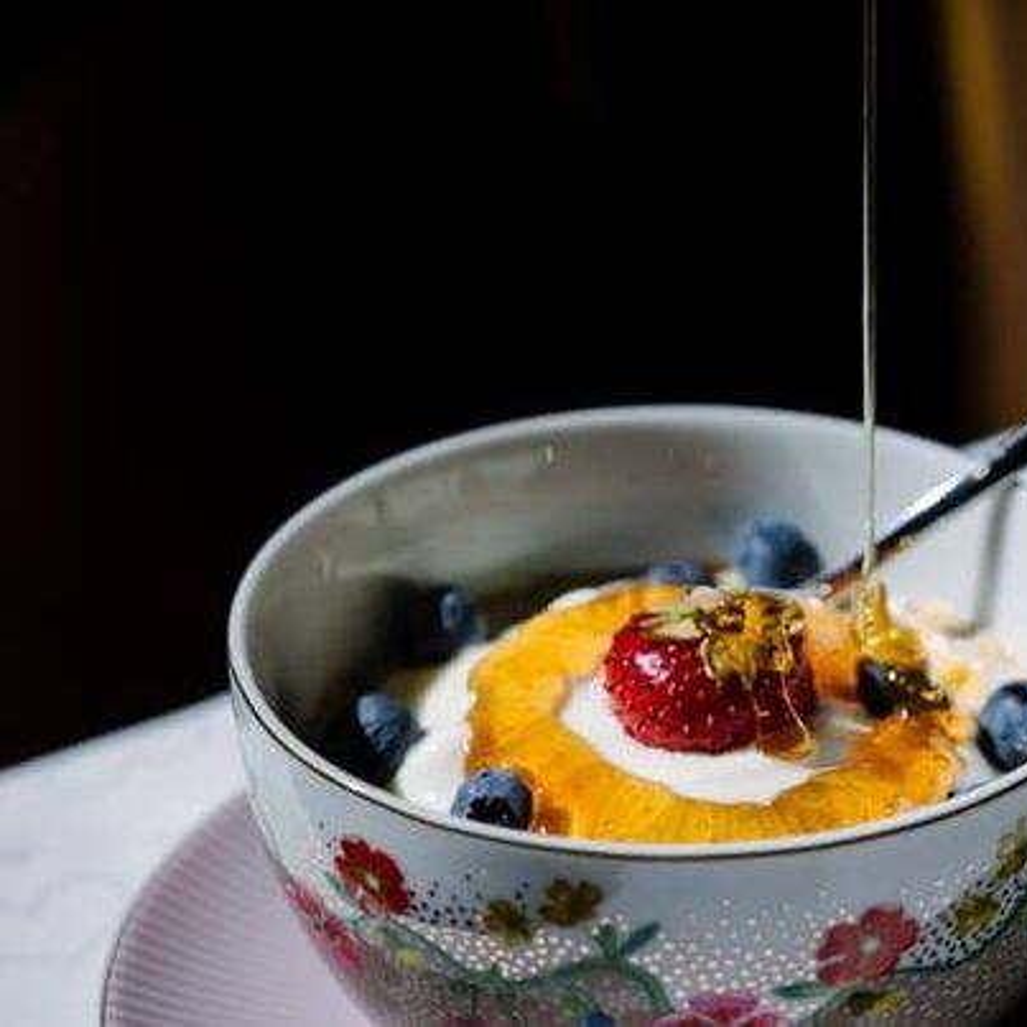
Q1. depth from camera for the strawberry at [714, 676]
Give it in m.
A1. 0.429

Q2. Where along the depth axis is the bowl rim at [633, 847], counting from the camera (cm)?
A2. 38.1

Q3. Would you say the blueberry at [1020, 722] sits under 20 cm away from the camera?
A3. no

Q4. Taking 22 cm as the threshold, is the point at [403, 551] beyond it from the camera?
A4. yes

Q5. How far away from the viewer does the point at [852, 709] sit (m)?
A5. 0.451

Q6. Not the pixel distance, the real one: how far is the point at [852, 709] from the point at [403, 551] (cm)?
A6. 8.4

